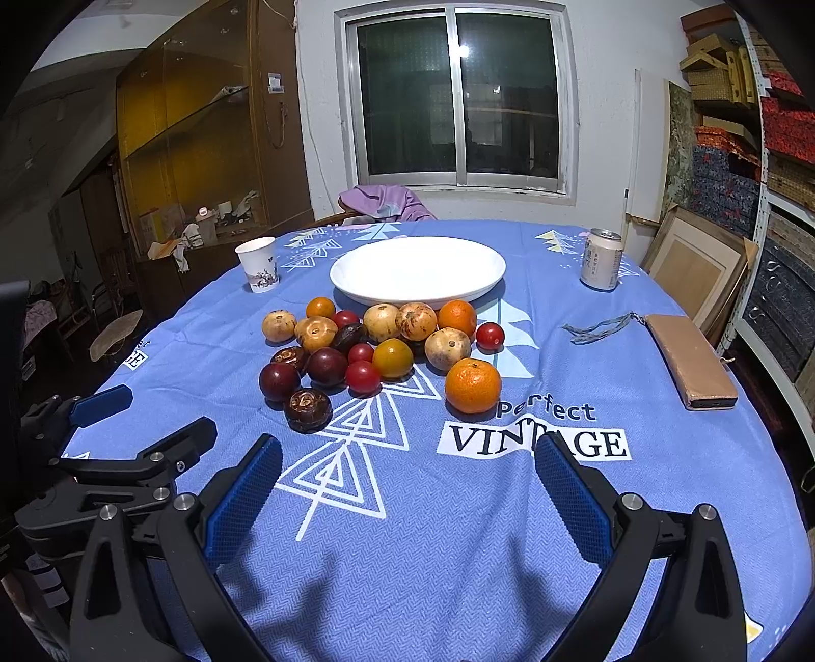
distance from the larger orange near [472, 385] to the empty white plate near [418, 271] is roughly 0.29 m
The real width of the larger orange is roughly 0.05 m.
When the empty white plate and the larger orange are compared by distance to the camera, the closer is the larger orange.
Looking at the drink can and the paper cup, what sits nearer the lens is the drink can.
